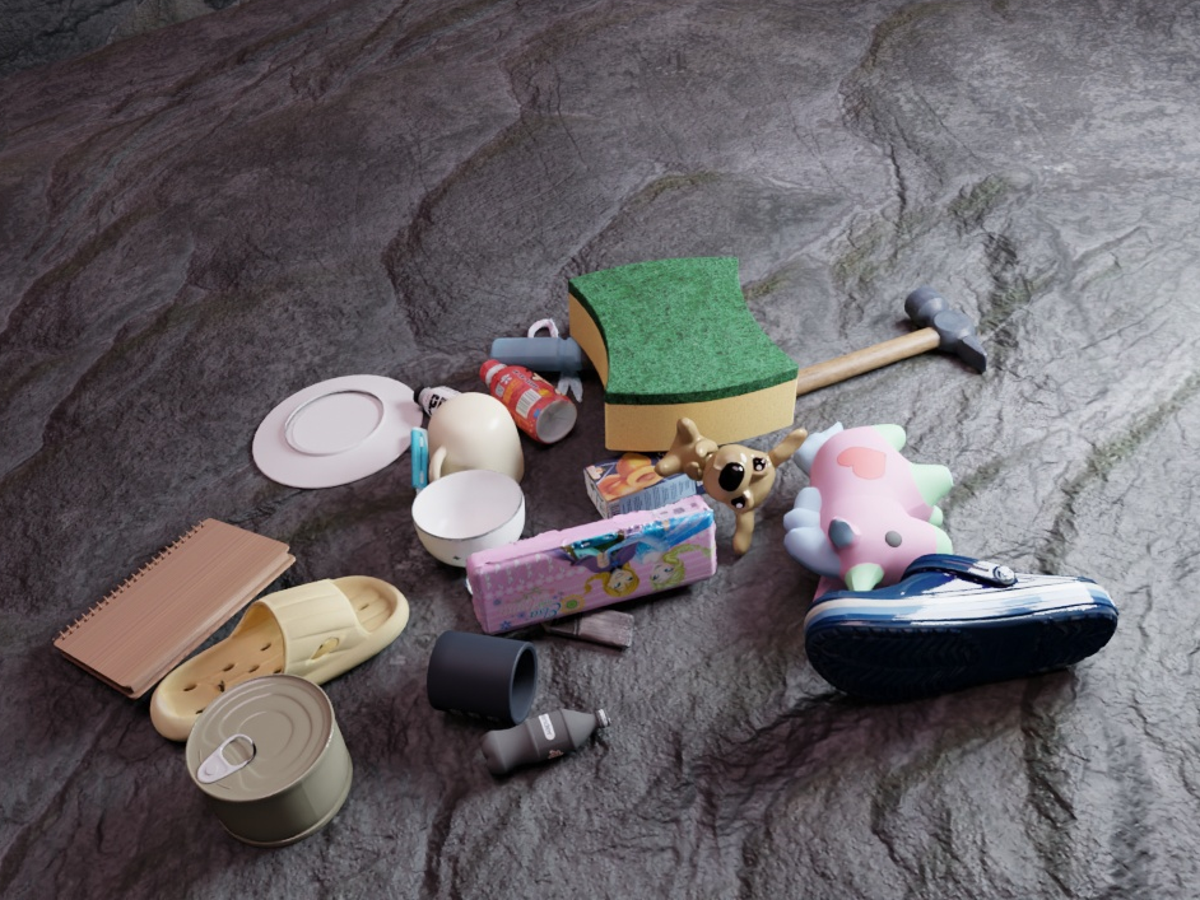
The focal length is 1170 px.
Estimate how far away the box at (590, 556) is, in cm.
110.2
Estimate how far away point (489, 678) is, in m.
1.00
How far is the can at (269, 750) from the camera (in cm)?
99.7
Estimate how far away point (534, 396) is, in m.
1.30
